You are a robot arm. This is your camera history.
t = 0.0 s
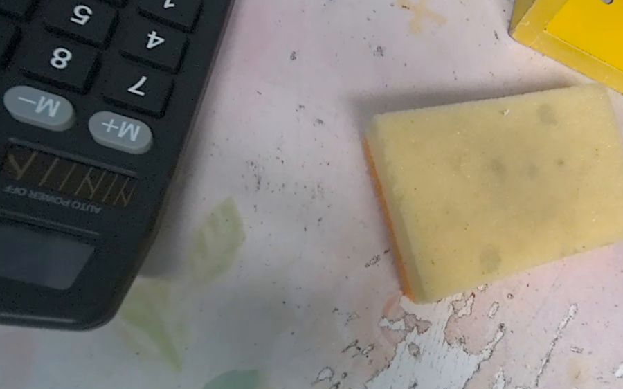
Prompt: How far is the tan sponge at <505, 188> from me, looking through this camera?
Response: 7.2 inches, roughly.

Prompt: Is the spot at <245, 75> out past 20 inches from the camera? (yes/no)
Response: no

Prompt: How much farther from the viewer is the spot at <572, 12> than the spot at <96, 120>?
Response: The spot at <572, 12> sits 2.1 inches further back.

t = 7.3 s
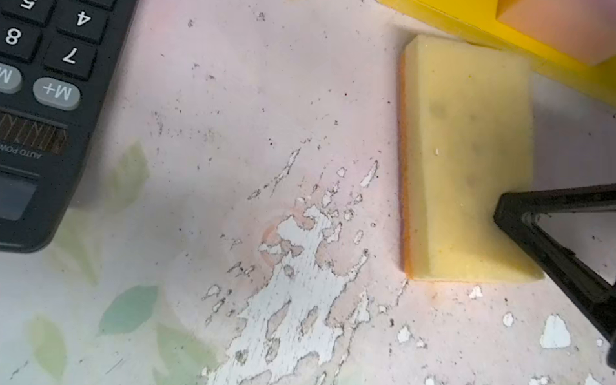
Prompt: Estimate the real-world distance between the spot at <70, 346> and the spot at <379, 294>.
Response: approx 5.6 inches

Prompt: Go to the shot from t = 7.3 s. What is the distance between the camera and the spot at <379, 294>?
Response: Close to 8.7 inches.

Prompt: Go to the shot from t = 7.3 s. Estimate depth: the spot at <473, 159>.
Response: It's roughly 8.9 inches from the lens.

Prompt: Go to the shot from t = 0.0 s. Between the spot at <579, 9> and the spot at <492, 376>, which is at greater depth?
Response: My answer is the spot at <579, 9>.

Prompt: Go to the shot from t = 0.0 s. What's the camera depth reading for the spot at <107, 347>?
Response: 6.8 inches.

